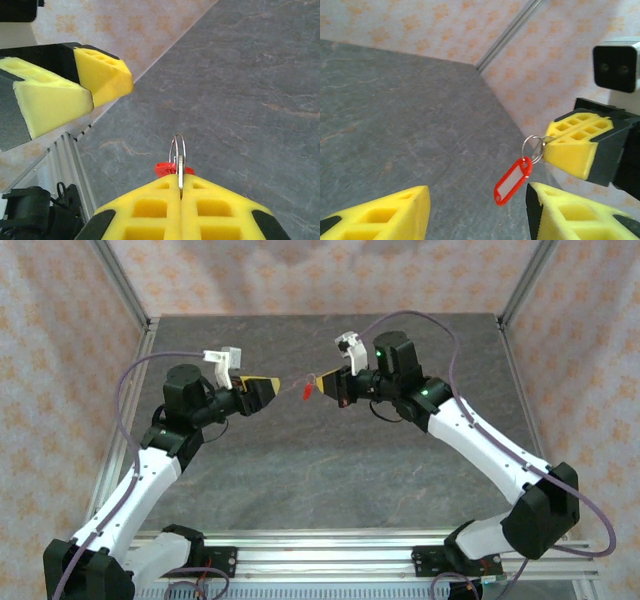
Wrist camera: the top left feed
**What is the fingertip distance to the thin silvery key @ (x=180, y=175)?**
10mm

